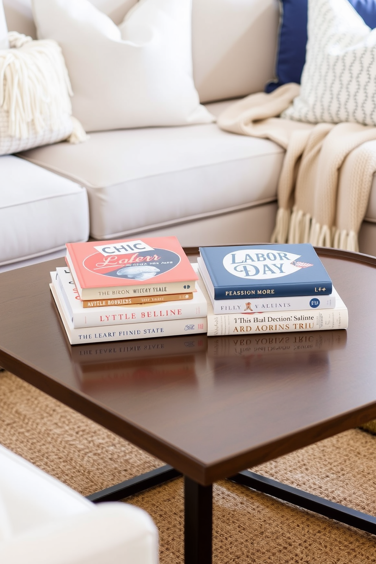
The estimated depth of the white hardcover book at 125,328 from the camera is 1.74 metres.
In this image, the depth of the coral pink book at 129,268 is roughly 1.80 metres.
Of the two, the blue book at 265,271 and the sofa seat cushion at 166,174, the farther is the sofa seat cushion.
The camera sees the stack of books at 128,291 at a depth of 1.74 metres.
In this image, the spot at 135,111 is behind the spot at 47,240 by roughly 0.59 metres.
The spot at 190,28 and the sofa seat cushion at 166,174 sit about 0.81 metres from each other.
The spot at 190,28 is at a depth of 3.46 metres.
